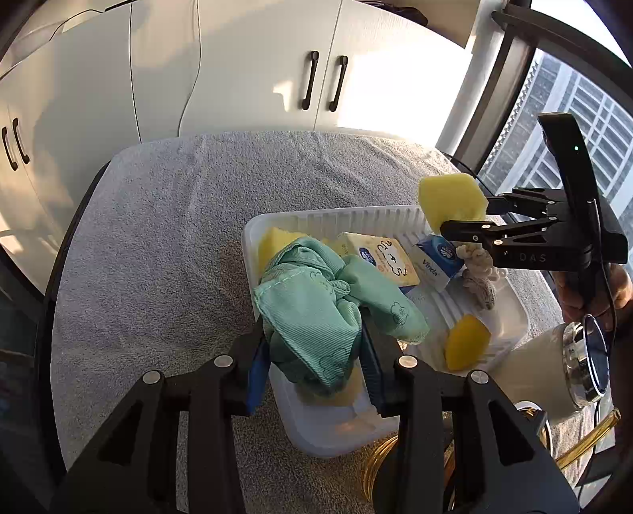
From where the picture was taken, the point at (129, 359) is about 139 mm away.
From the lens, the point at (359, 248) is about 189 mm away.
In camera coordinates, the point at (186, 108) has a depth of 363 mm.
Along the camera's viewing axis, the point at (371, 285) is 115 mm out.
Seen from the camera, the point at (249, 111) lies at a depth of 420 mm.
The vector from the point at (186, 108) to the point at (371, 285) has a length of 478 mm.
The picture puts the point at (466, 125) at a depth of 547 mm.
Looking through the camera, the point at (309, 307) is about 90 mm away.
